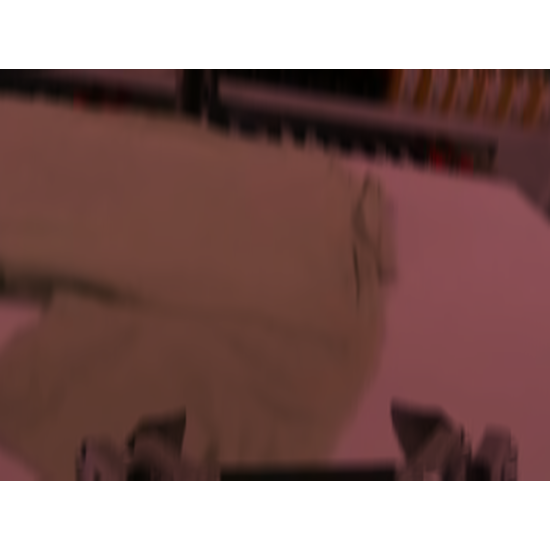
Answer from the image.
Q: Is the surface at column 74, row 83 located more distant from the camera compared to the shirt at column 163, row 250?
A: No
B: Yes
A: B
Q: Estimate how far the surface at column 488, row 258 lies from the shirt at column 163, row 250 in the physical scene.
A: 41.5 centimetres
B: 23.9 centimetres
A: B
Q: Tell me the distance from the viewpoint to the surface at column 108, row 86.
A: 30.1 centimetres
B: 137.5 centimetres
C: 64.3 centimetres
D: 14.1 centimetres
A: B
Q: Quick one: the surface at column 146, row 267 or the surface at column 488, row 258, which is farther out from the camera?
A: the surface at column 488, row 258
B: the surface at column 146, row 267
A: A
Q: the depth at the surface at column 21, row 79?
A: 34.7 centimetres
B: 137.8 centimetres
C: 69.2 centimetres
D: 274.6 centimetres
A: B
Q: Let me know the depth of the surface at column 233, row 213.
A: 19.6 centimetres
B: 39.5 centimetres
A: B
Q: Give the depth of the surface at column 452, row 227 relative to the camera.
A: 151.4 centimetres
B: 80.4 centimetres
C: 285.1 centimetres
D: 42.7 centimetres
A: D
